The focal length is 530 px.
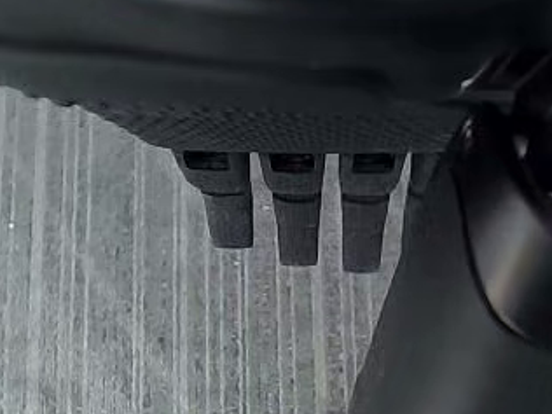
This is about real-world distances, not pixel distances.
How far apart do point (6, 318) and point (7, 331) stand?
0.012 meters

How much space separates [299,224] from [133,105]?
0.278 ft

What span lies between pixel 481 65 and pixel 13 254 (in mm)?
587

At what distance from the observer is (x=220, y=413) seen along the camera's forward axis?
53.9 centimetres

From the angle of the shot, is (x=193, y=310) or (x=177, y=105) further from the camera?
(x=193, y=310)

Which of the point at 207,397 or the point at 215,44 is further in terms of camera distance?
the point at 207,397

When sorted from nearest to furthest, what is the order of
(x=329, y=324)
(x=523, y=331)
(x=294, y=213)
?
(x=523, y=331)
(x=294, y=213)
(x=329, y=324)

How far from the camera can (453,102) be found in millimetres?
66

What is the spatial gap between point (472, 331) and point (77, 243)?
0.551 m

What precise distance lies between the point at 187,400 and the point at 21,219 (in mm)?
246

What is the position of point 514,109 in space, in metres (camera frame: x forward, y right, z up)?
(0.060, 0.028, 0.012)

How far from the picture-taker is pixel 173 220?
559 mm

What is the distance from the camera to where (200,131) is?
0.086 meters

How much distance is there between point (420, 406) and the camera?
68 mm

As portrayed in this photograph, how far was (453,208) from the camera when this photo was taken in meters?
0.063

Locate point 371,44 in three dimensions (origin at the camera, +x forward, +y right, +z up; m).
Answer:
(0.057, 0.010, 0.018)

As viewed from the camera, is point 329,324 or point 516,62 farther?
point 329,324

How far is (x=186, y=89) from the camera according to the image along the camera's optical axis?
0.069 m

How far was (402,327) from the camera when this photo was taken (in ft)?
0.236

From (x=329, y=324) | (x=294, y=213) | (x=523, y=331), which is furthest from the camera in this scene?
(x=329, y=324)

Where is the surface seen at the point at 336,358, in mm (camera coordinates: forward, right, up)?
(531, 62, -156)

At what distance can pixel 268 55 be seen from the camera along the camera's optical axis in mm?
60

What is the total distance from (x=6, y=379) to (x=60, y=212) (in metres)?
0.174
